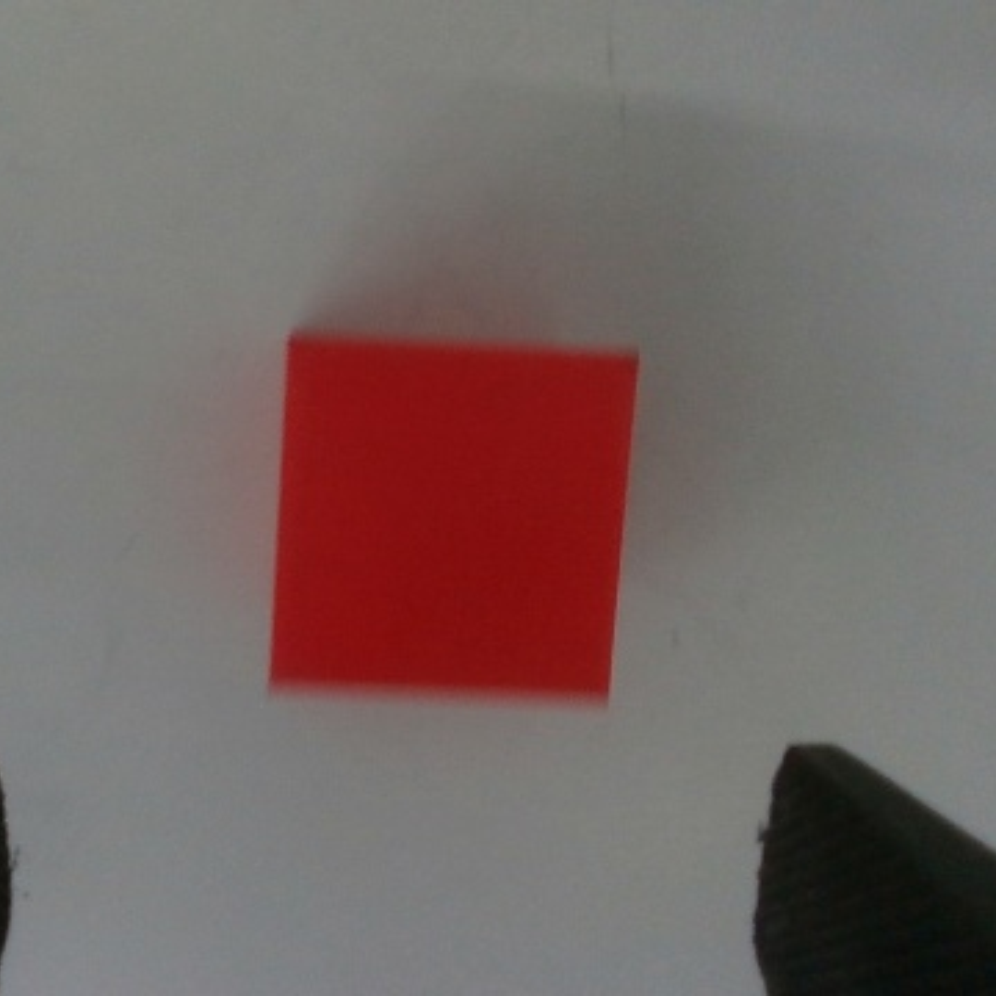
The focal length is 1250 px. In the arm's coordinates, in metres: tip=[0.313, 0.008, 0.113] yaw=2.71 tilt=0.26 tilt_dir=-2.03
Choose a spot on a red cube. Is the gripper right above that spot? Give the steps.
Red cube: pixel (452, 493)
Where the gripper would land: (366, 684)
Offset right in the image ≈ 0.011 m
Offset up in the image ≈ 0.027 m
Image right, in the arm's axes = (cos(yaw), sin(yaw)) = (cos(2.71), sin(2.71)) = (-0.908, 0.418)
Image up, in the arm's axes = (-sin(yaw), cos(yaw)) = (-0.418, -0.908)
Move = offset right × image right + offset up × image up = 0.011 × (-0.908, 0.418) + 0.027 × (-0.418, -0.908) = (-0.021, -0.020) m
Target = tip + move = (0.313, 0.008) + (-0.021, -0.020) = (0.292, -0.012) m
Distance to move = √((-0.021)² + (-0.020)²) = 0.029 m
Lined up (within 0.02 m)? 0.029 ≥ 0.02, so no
